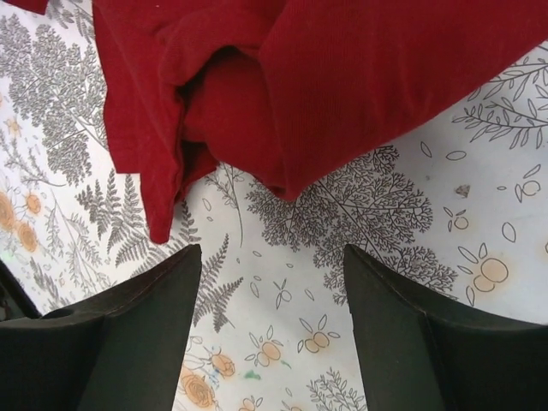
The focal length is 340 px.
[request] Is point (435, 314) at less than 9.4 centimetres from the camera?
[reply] Yes.
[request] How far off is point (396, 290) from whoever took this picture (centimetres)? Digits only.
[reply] 9.2
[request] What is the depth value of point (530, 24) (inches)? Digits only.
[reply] 4.6
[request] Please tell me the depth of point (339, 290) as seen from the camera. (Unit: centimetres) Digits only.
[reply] 18.0
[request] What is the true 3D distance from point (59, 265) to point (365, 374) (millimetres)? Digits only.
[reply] 288
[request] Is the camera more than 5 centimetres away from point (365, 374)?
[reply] Yes.
